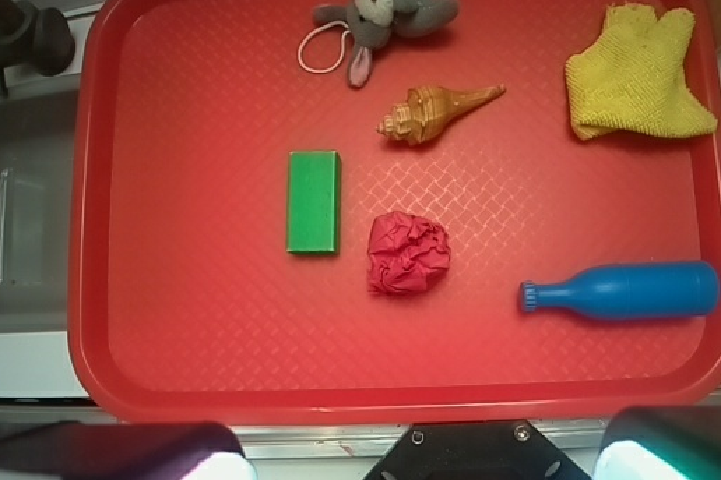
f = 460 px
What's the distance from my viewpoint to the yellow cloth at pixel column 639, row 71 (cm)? roughly 27.4 cm
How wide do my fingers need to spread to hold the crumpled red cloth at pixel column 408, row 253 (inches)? roughly 1.9 in
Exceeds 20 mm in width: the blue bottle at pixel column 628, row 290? yes
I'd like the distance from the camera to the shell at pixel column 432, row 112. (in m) roughly 0.282 m
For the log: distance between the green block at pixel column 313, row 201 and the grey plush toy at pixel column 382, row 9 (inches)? roughly 5.0 in
